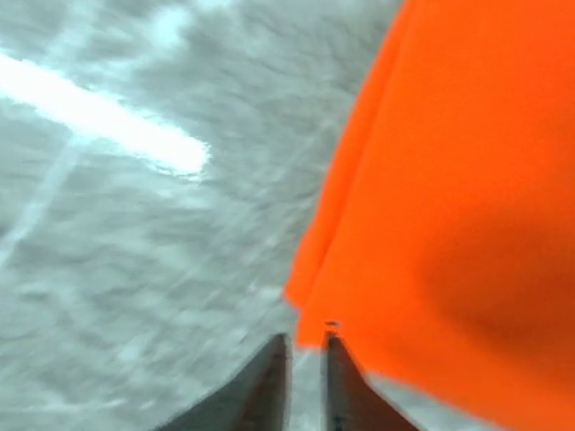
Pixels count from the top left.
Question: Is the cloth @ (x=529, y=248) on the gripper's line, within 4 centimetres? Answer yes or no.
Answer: no

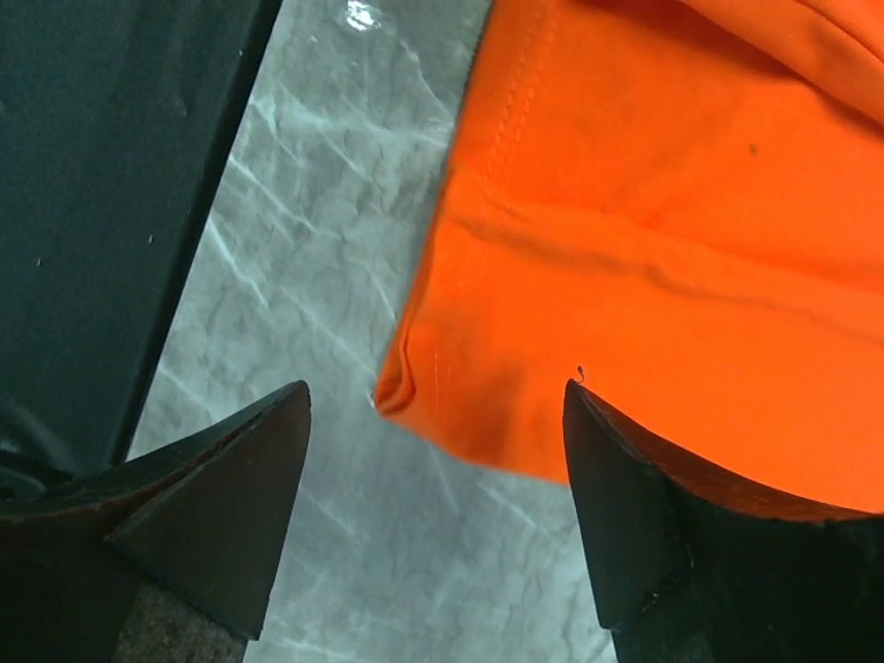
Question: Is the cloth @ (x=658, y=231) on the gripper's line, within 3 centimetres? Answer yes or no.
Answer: no

